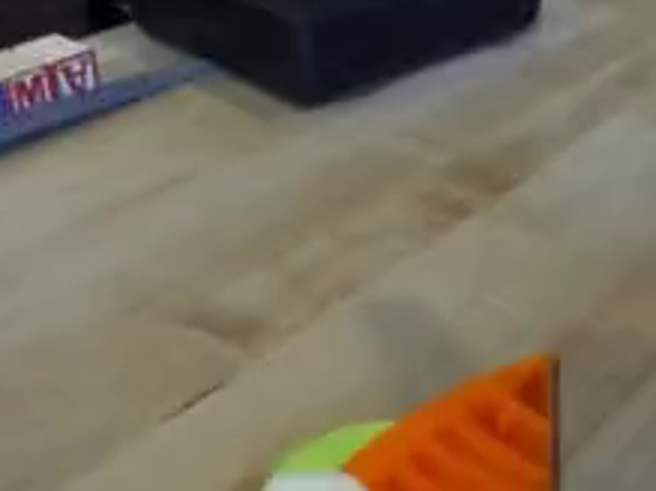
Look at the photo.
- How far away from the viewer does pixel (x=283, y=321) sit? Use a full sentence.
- The depth of pixel (x=283, y=321) is 487 mm.
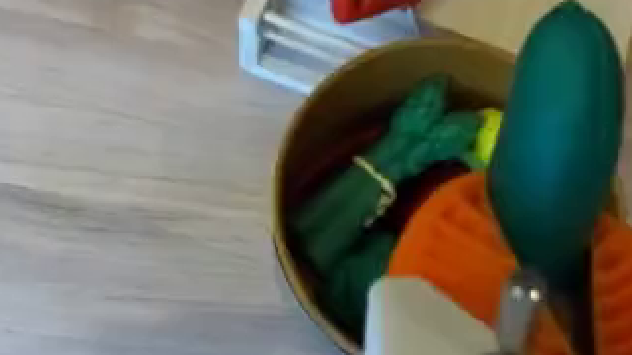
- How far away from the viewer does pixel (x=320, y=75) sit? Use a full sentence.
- The depth of pixel (x=320, y=75) is 401 mm.
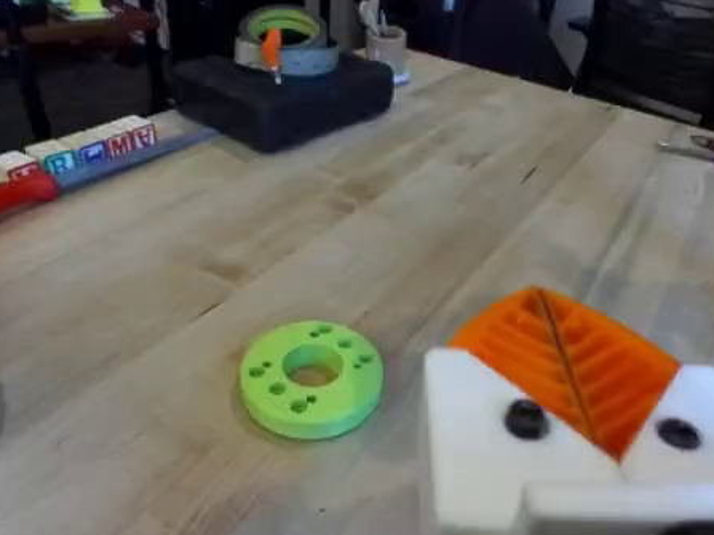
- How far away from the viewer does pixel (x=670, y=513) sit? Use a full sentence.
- The depth of pixel (x=670, y=513) is 78 mm.
